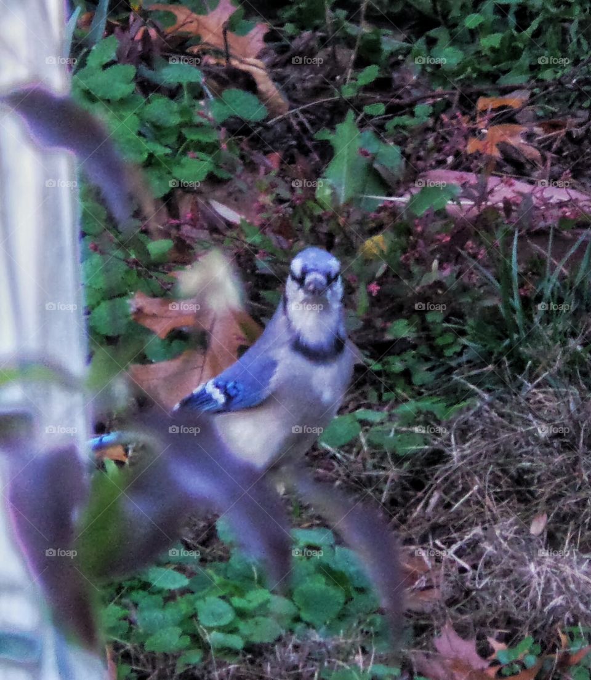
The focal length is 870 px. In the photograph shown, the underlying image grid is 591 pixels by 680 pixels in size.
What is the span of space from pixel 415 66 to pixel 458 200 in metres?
0.39

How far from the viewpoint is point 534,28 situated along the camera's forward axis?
2438 mm

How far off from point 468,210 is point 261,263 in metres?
0.59

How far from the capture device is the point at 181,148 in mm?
2352

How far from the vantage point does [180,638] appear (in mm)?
2285

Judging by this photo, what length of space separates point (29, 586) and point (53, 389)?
0.53 metres

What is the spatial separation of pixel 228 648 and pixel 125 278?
1015 millimetres

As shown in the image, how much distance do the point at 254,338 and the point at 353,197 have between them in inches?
18.4

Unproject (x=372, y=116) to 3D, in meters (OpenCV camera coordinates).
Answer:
(0.21, -0.62, 2.39)

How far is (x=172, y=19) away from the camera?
92.6 inches

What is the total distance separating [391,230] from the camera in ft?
7.77

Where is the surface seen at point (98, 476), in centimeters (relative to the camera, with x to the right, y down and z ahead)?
(-53, 36, 232)

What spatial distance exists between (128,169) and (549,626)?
65.6 inches

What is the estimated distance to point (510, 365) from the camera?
93.3 inches

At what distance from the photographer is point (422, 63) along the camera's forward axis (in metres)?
2.41

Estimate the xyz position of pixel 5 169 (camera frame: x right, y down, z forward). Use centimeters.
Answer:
(-77, -45, 232)

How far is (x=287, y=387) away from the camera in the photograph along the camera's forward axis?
2.31 meters

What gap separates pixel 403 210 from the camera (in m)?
2.37
